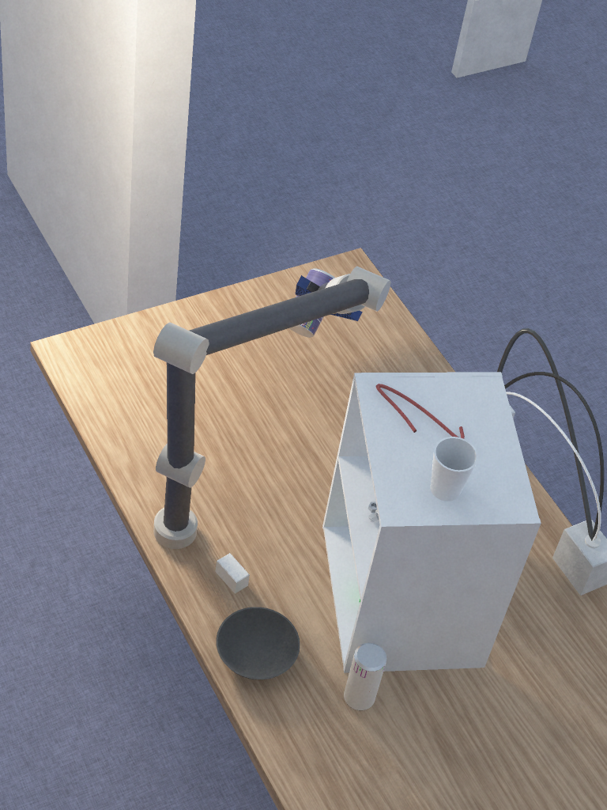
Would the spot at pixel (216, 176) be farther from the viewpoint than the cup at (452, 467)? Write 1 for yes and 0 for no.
1
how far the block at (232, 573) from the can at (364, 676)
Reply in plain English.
Close to 1.1ft.
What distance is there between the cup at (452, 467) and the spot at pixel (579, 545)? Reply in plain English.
It's about 1.6ft.
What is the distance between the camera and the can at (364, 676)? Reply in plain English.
Approximately 7.8ft.
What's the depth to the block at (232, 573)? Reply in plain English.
Somewhere near 8.4ft.
